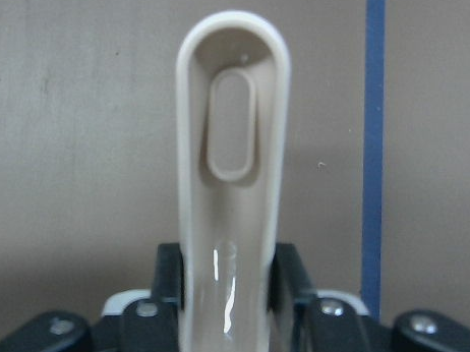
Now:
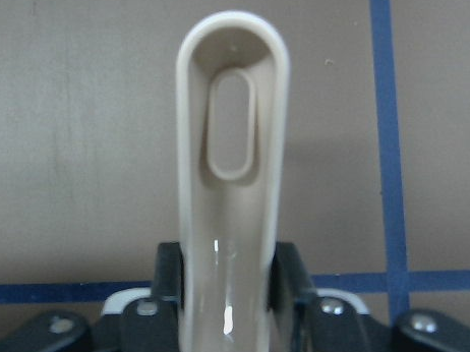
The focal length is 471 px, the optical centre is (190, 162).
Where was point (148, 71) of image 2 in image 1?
[151, 155]
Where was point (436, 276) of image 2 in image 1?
out of view
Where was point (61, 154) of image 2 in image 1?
[62, 228]
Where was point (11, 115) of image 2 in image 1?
[17, 186]
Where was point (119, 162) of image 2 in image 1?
[117, 241]
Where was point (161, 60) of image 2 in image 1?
[164, 146]
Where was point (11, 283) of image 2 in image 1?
hidden
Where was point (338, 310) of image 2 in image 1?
on the gripper
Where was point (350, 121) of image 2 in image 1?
[339, 221]
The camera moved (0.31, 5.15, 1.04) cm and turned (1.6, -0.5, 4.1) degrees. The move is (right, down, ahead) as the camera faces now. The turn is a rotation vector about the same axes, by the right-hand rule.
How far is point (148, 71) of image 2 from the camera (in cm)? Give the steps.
In image 1: (151, 155)
Lens distortion: small
Corrected for the turn = (151, 155) rotated by (-1.6, 0.5, -4.1) degrees = (155, 171)
Parallax in y = 171 - 71 = 100 px
Pixels from centre = 171 - 162 = 9 px
Depth = (focal length * move down - pixels from centre * move ahead) / parallax = (471 * 5.15 - 9 * 1.04) / 100 = (2425.65 - 9.36) / 100 = 2416.29 / 100 = 24.2 cm
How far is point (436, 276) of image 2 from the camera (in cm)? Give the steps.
In image 1: out of view, so can't triangulate
Depth ≈ 22.2 cm
